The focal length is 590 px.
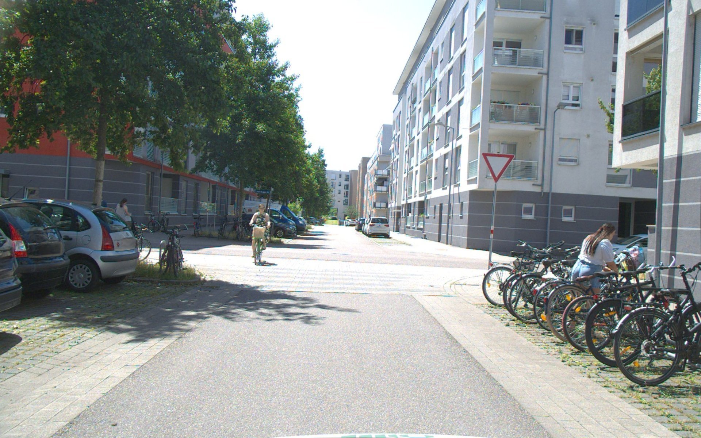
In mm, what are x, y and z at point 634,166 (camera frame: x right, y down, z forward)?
(7471, -1243, 15818)

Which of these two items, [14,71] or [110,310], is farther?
[14,71]

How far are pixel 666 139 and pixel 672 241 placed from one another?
7.35 ft

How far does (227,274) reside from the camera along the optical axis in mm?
14879

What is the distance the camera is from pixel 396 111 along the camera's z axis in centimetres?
7837

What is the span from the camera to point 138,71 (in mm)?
12393

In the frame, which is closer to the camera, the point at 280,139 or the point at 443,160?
the point at 280,139

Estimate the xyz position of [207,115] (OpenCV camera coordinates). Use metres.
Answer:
(-3.56, -2.29, 14.13)

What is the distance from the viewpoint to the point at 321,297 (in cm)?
1134

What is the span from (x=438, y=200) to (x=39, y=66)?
34393mm

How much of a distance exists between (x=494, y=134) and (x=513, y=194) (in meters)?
3.89

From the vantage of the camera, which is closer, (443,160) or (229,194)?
(443,160)

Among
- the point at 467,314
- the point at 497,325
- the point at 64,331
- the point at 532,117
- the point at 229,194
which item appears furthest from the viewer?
the point at 229,194

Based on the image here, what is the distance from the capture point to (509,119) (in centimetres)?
3116

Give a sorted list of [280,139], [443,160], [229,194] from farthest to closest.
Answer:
[229,194] > [443,160] > [280,139]

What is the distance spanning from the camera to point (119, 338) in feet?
23.8

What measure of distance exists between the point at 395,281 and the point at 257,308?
556 cm

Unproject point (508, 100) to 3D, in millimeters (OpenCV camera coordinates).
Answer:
(8705, -6287, 33845)

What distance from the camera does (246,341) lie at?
278 inches

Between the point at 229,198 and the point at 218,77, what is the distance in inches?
1912

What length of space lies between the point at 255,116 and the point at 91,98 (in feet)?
65.2

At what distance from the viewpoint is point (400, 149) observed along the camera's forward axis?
7150cm

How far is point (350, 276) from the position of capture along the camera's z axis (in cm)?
1554
